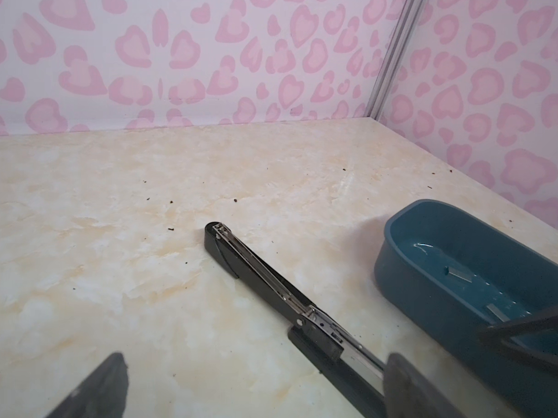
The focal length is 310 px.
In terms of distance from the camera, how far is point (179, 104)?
23.34 inches

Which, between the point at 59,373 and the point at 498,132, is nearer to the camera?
the point at 59,373

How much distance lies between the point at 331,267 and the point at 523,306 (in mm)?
230

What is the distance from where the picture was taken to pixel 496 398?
0.304m

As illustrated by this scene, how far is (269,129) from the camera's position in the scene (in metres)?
0.660

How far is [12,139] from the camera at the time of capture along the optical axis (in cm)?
43.0

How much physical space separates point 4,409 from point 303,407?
0.707 feet

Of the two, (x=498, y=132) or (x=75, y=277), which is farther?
(x=498, y=132)

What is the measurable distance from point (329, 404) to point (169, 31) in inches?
21.97

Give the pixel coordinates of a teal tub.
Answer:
[419, 267]

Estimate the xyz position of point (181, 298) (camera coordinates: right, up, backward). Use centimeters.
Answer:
(-9.8, -8.2, -30.1)

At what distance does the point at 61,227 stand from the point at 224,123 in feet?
1.364

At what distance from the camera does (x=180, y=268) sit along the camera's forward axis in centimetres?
32.7

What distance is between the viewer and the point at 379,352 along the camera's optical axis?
0.309 meters

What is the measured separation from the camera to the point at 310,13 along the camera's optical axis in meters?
0.641

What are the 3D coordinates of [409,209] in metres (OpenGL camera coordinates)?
(0.157, 0.000, -0.392)

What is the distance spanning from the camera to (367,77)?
0.837m

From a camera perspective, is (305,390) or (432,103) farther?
(432,103)
